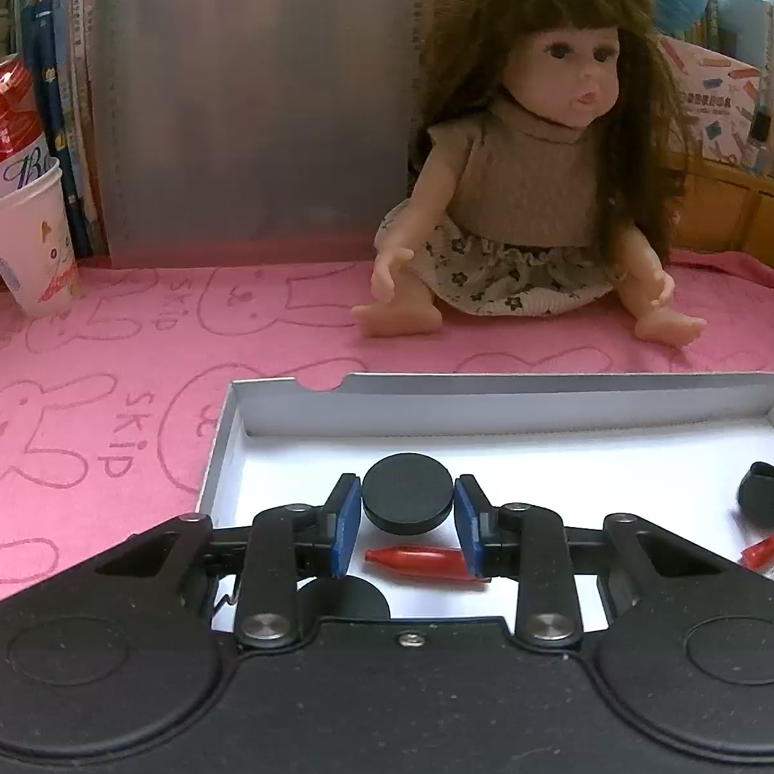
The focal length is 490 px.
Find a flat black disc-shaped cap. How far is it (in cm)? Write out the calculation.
Location: (408, 494)
Endpoints: (407, 453), (407, 535)
Apparent size = 535 - 453 = 82 px
Physical size ≈ 2.9 cm
Depth = focal length × physical size / apparent size = 490 × 2.9 / 82 = 17.3 cm
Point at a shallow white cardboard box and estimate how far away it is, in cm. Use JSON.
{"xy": [543, 391], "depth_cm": 20.5}
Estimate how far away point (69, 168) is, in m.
0.27
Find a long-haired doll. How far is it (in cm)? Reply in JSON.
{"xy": [537, 174], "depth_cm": 25.6}
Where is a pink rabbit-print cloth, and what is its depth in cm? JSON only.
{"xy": [57, 362], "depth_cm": 23.7}
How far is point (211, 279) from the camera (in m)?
0.30
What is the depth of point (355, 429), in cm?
20.6
